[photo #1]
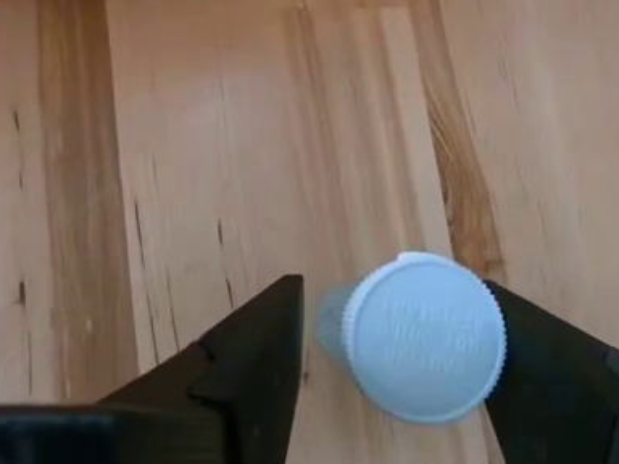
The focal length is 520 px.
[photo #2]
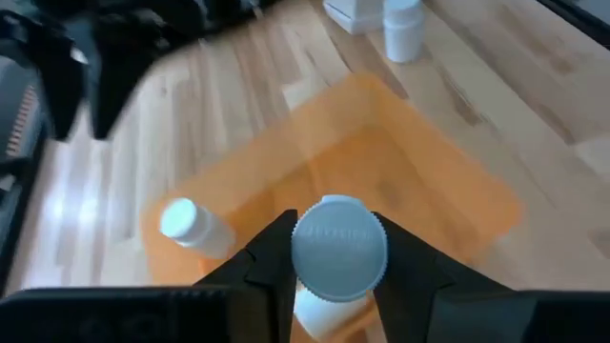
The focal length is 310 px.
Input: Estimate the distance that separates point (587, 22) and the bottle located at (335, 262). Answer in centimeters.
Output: Measured in 3D, the distance from point (587, 22) to the bottle located at (335, 262) is 42.1 centimeters.
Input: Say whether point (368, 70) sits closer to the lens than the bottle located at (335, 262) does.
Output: No.
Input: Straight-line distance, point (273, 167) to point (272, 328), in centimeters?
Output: The Euclidean distance from point (273, 167) to point (272, 328) measures 27.1 centimeters.
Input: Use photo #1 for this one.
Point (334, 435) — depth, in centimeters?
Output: Point (334, 435) has a depth from the camera of 13.8 centimeters.
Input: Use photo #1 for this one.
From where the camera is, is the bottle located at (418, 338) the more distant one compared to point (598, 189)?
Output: No.
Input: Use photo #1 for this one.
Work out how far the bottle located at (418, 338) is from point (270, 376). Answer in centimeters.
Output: A string stretched from the bottle located at (418, 338) to point (270, 376) would measure 2.4 centimeters.
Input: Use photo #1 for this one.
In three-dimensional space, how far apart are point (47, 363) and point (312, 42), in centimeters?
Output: The 3D distance between point (47, 363) and point (312, 42) comes to 11.1 centimeters.
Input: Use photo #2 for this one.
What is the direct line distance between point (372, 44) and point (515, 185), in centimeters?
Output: The distance of point (372, 44) from point (515, 185) is about 24.8 centimeters.
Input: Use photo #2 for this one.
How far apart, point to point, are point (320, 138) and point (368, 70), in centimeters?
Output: The Euclidean distance from point (320, 138) to point (368, 70) measures 12.0 centimeters.
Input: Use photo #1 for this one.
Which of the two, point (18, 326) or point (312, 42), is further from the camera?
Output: When point (18, 326) and point (312, 42) are compared by camera distance, the farther is point (312, 42).
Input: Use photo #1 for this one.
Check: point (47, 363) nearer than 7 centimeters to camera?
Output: No.
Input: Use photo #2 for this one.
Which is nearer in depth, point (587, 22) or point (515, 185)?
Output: Between point (515, 185) and point (587, 22), the nearer to the camera turns out to be point (515, 185).
